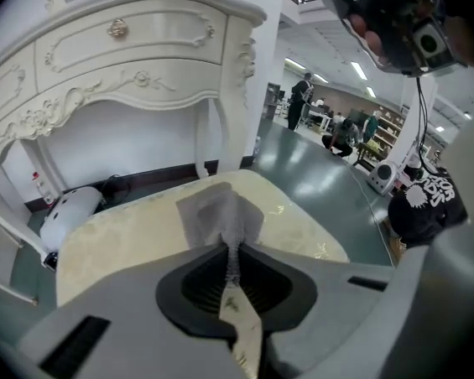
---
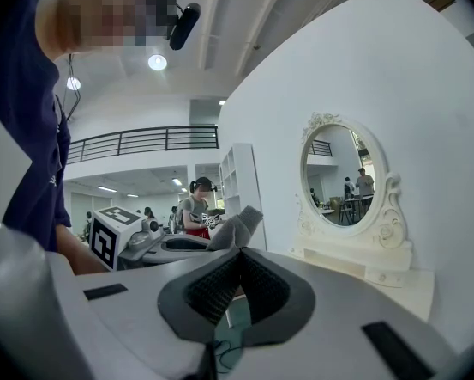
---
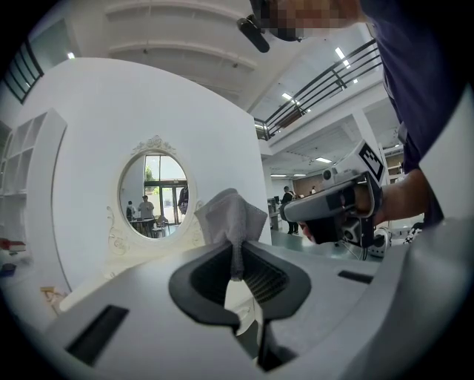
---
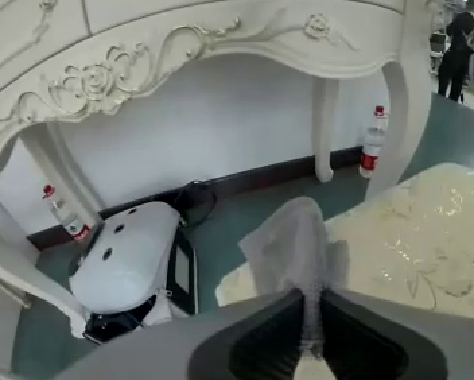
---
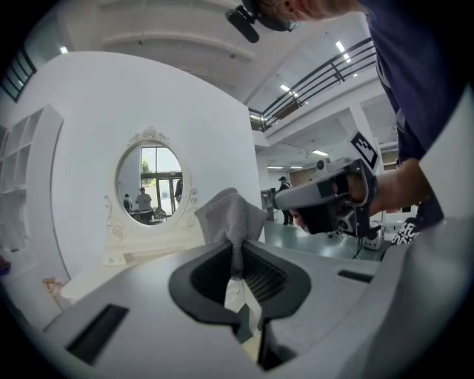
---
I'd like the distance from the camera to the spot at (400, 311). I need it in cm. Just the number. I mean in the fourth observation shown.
5.7
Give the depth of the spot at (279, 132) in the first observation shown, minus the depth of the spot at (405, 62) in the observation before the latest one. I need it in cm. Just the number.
190.1
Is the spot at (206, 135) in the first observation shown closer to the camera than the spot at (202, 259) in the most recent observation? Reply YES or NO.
NO
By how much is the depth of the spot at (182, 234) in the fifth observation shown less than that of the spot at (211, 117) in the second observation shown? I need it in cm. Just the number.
341.8
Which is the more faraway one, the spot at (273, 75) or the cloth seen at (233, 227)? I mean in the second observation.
spot at (273, 75)
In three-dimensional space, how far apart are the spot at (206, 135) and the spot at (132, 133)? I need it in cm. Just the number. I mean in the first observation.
38.2
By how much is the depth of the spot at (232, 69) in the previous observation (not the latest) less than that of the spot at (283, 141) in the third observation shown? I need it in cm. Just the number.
218.8
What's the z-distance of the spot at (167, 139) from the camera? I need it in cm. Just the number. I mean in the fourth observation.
70.0
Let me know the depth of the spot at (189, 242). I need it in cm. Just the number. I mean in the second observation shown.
19.2
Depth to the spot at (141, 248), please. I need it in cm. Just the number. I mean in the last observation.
50.8
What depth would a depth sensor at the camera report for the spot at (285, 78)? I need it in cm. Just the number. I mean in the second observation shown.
81.0
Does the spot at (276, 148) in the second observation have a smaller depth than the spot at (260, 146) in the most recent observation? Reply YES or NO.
YES
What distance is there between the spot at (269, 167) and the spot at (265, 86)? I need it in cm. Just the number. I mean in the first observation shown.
64.6
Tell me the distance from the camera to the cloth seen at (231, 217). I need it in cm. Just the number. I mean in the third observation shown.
10.8
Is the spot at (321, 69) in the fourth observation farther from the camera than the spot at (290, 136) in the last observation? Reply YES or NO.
NO
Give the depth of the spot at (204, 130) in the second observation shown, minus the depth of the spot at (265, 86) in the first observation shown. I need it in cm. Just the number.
318.9
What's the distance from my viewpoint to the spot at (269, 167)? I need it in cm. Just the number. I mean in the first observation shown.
109.5
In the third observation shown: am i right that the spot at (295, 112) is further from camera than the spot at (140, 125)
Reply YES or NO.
YES
